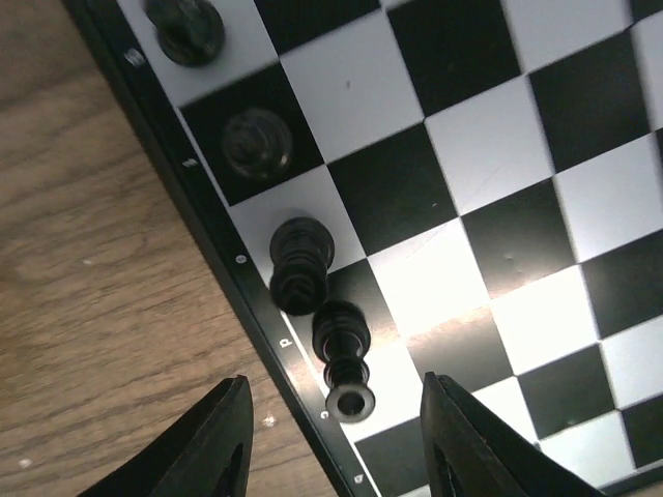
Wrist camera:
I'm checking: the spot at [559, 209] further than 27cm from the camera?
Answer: no
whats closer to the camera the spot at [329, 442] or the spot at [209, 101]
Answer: spot at [209, 101]
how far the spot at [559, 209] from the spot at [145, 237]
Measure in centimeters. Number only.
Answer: 13.8
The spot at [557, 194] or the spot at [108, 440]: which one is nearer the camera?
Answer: spot at [557, 194]
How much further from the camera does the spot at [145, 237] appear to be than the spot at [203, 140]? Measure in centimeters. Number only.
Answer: 2.3
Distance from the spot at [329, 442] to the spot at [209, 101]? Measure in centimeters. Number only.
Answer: 12.1
